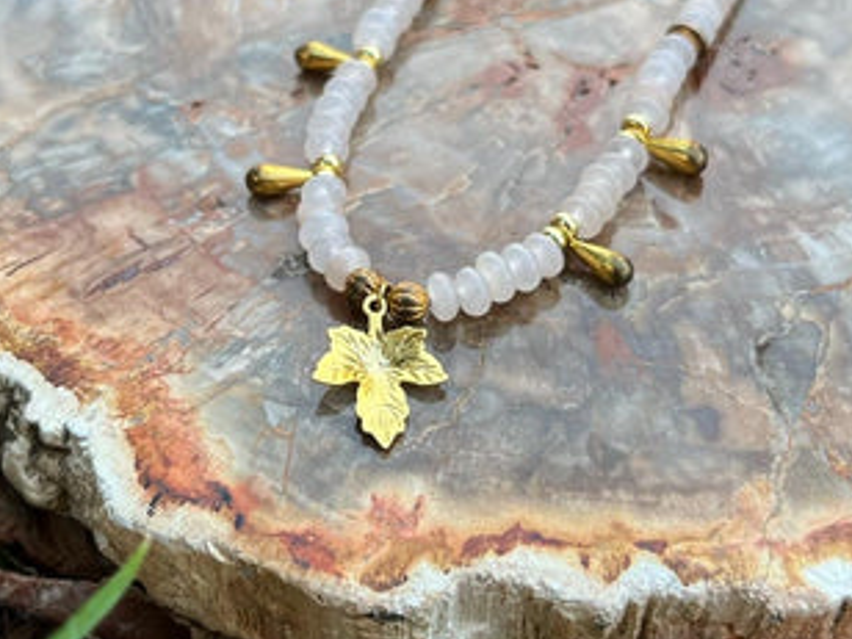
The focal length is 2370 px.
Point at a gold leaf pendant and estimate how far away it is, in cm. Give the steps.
Location: (380, 369)
Edge pixels: (363, 308), (402, 430)
Span in the image = sqrt((402 - 363)^2 + (430 - 308)^2) = 128 px
True span: about 1.2 cm
Depth = focal length * true span / span in the image = 2370 * 1.2 / 128 = 22.2 cm
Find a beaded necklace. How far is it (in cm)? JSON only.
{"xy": [645, 98], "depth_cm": 23.7}
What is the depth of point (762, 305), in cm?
22.2
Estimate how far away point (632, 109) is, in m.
0.237
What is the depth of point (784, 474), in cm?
21.1
